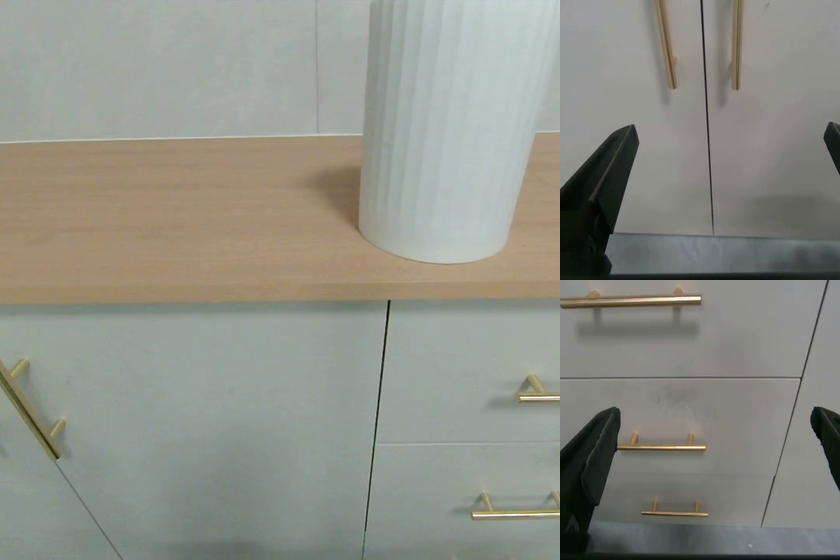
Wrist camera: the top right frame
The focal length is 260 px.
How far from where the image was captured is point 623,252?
775mm

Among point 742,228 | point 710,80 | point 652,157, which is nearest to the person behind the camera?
point 710,80

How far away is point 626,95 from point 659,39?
100mm

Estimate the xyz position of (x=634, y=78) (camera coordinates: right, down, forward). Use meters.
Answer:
(-0.087, -0.082, 0.341)

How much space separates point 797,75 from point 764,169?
192mm

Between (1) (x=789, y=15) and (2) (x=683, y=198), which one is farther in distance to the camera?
(2) (x=683, y=198)

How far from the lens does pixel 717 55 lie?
1.011 feet

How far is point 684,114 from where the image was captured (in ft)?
1.237

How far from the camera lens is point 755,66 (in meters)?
0.314

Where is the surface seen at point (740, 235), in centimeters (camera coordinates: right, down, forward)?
(10.6, 24.8, 64.4)

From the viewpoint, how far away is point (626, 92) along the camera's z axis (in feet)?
1.180

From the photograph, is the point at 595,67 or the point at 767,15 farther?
the point at 595,67

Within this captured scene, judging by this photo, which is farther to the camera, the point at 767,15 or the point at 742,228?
the point at 742,228

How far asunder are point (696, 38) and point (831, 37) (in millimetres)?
156

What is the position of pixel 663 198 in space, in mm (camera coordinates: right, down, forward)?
(-77, 124, 543)

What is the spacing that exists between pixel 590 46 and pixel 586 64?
0.089ft

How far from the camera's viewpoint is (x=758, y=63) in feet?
1.018

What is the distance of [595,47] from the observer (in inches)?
12.44

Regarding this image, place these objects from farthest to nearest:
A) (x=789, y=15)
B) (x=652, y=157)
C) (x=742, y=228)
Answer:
1. (x=742, y=228)
2. (x=652, y=157)
3. (x=789, y=15)

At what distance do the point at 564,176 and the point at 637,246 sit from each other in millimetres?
380

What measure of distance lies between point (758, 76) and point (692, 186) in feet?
0.879

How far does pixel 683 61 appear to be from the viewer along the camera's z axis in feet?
1.045

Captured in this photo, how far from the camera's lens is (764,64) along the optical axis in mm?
310
